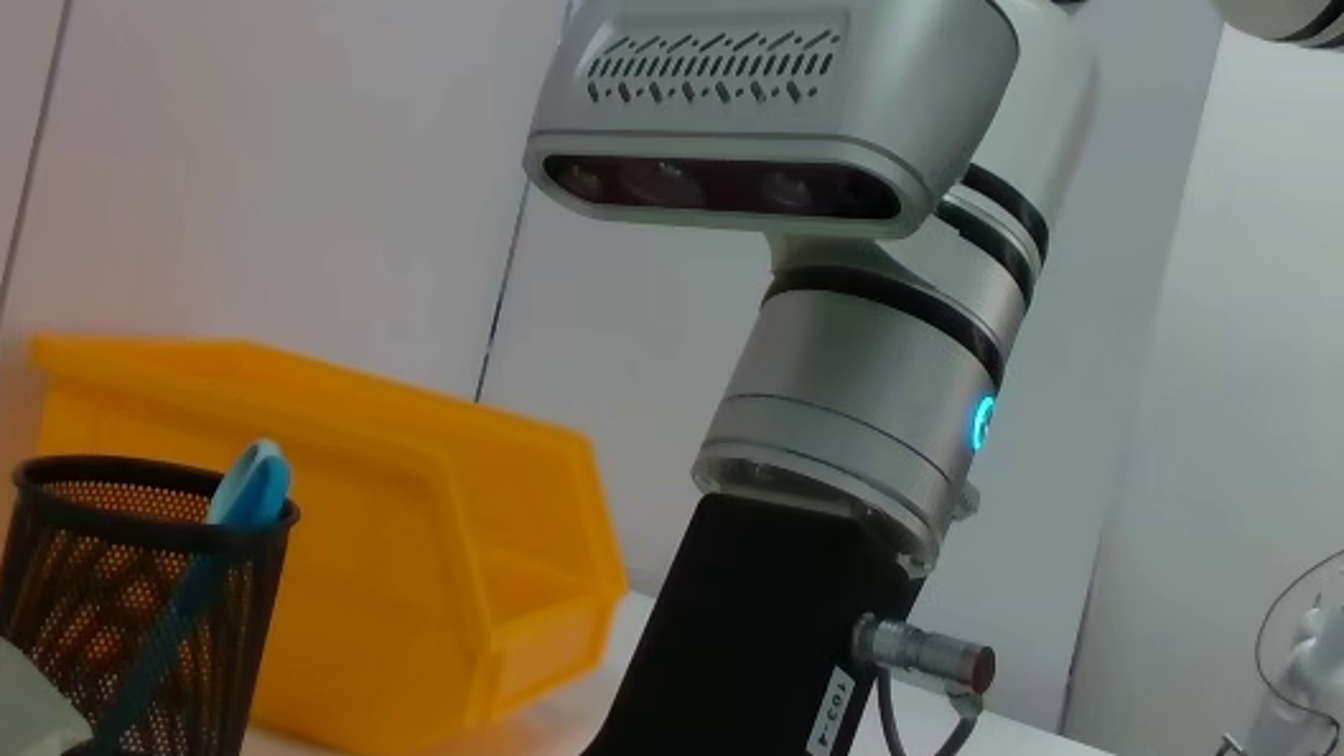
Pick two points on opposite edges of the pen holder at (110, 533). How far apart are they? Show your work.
Actual span ≈ 6.7 cm
Edges: (25, 653), (253, 694)
Span in pixels = √((253 − 25)² + (694 − 653)²) = 232 px
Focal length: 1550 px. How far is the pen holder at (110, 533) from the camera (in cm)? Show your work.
Depth = focal length × actual span ÷ span in pixels = 1550 × 6.7 ÷ 232 = 44.8 cm
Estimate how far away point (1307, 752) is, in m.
1.908
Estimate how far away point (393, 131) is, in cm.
86.9
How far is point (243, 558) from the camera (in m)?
0.453
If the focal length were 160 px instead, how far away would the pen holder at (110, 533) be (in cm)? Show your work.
Depth = focal length × actual span ÷ span in pixels = 160 × 6.7 ÷ 232 = 4.6 cm
